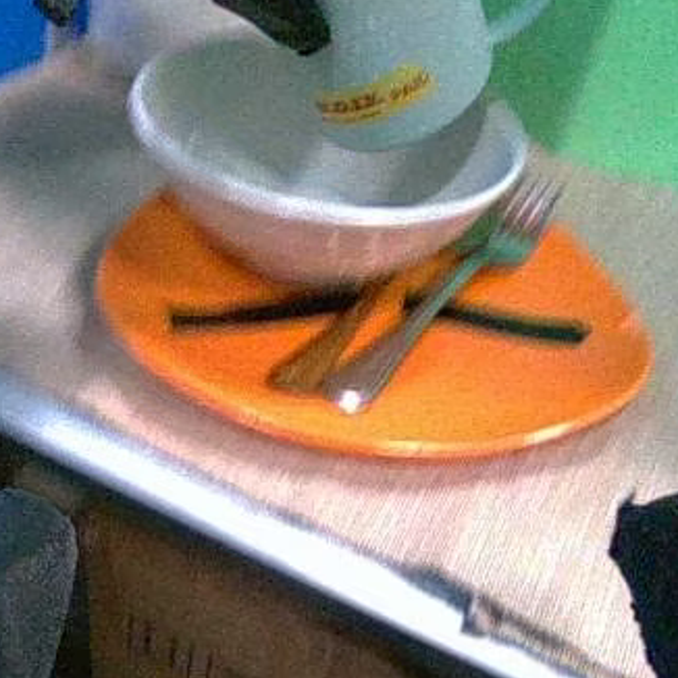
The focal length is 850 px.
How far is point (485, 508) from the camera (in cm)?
31.0
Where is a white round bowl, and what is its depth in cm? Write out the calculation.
Location: (300, 209)
Endpoints: (131, 122), (476, 215)
Apparent size = sqrt((476 - 131)^2 + (215 - 122)^2) = 357 px
Real size: about 13.5 cm
Depth = focal length * real size / apparent size = 850 * 13.5 / 357 = 32.1 cm
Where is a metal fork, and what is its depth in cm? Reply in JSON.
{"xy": [352, 385], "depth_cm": 33.2}
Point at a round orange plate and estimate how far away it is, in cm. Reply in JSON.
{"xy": [477, 392], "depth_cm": 33.9}
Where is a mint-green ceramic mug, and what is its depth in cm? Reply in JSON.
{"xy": [402, 65], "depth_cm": 29.7}
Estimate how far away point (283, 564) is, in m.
0.293
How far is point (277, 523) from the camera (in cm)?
29.8
